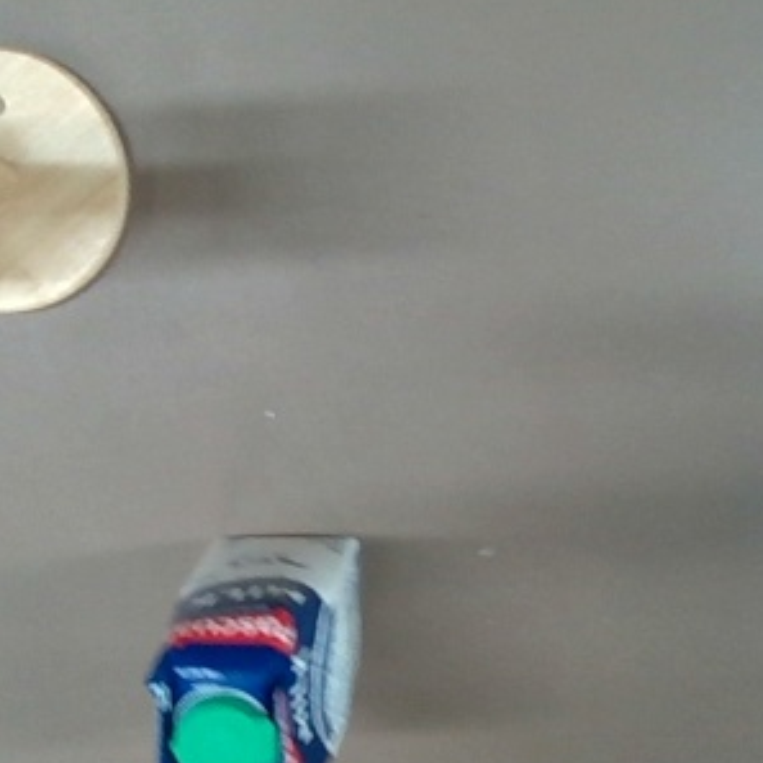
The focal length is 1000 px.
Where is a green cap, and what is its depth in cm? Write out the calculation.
Location: (227, 741)
Edges: (170, 741), (278, 741)
Size in the image = 278 - 170 = 108 px
Physical size ≈ 3.7 cm
Depth = focal length · physical size / size in the image = 1000 · 3.7 / 108 = 34.3 cm
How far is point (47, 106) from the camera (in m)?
0.475
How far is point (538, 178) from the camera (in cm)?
48.7
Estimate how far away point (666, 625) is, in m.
0.531
